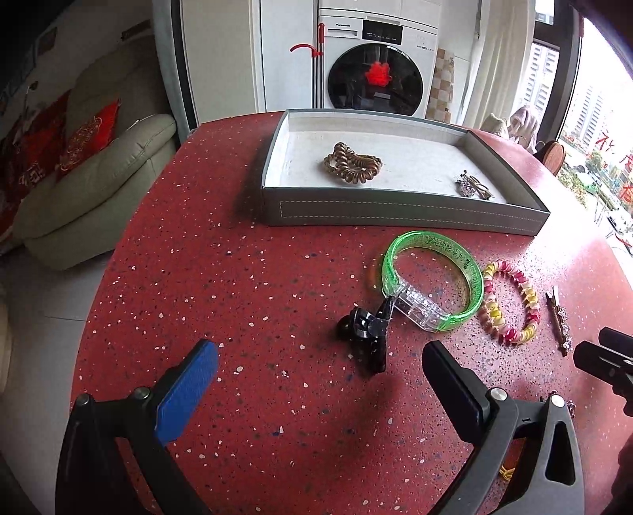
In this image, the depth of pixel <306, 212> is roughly 17 centimetres.
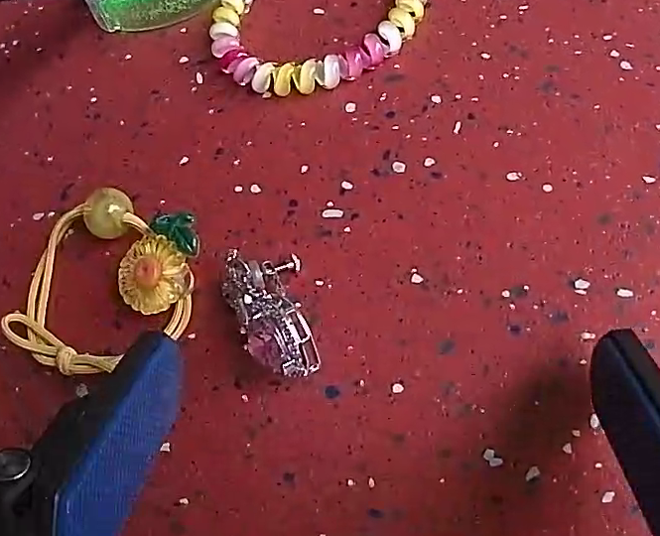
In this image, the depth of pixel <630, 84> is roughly 15 centimetres.
